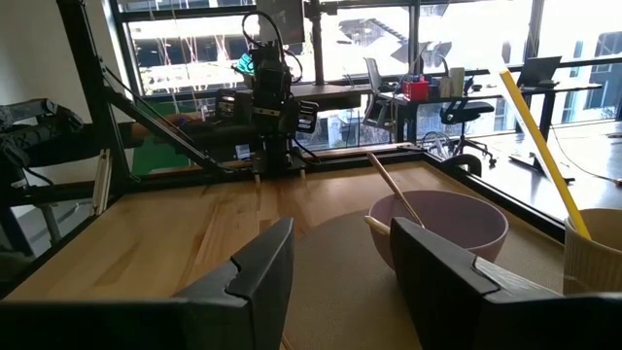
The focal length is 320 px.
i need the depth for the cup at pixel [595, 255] roughly 0.241 metres
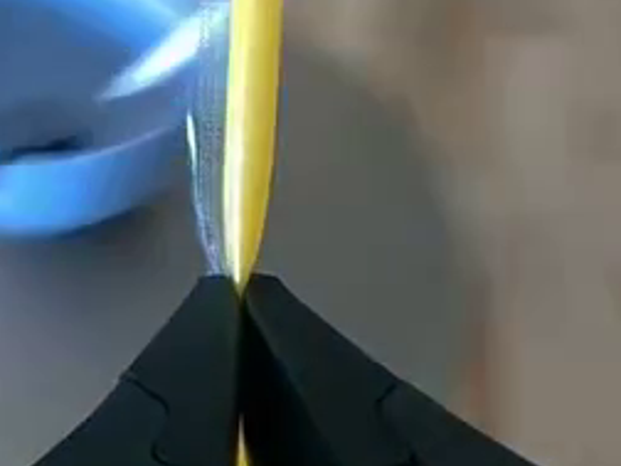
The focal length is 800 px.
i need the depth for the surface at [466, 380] roughly 0.340 metres
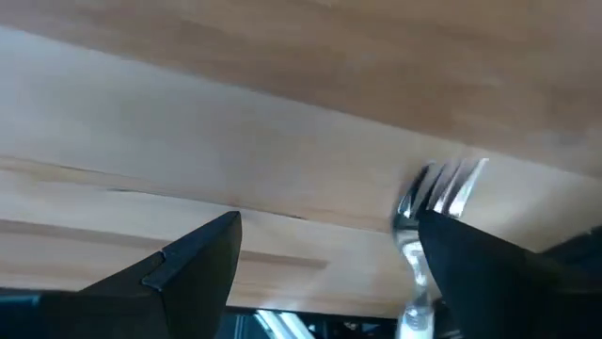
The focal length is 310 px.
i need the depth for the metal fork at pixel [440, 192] roughly 0.117 metres
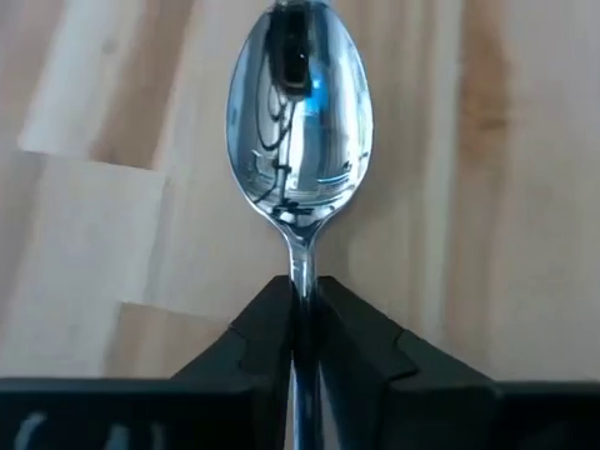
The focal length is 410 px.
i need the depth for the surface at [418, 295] roughly 0.123 metres
